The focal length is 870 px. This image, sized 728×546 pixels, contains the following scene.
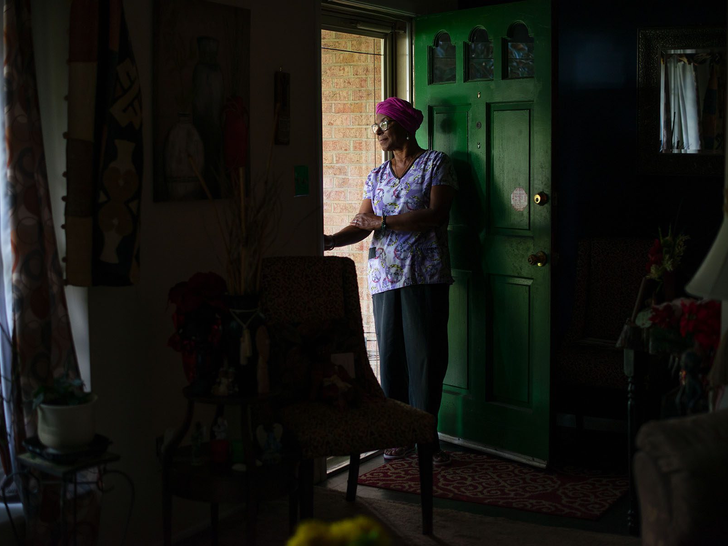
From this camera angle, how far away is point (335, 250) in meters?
4.61

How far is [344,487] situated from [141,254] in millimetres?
1494

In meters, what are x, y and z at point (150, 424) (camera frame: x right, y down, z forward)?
(-0.77, 0.54, 3.12)

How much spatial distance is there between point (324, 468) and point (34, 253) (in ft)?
6.10

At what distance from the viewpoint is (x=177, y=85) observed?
3116mm

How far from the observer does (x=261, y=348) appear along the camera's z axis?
9.24 ft

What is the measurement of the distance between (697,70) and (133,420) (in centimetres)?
273

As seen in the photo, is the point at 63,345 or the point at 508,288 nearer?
the point at 63,345

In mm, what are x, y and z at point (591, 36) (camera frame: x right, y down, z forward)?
(1191, -1242, 4584)

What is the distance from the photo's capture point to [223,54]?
330cm

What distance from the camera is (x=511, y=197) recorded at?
13.6 feet

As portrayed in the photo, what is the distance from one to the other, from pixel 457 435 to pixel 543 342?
2.34 feet

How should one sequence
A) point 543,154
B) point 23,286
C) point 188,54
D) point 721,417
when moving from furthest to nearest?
point 543,154
point 188,54
point 23,286
point 721,417

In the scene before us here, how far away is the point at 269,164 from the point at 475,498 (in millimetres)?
1692

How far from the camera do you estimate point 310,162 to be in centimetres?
388

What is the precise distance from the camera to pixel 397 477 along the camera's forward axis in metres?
4.00

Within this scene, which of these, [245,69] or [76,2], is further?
[245,69]

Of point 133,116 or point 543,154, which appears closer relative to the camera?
point 133,116

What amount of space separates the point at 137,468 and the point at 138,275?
727 millimetres

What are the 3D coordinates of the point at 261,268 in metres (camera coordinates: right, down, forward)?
(-0.39, -0.02, 3.31)

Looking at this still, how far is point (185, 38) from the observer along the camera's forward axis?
3137 millimetres

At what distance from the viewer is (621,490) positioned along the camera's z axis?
3806mm

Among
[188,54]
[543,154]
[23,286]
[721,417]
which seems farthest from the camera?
[543,154]
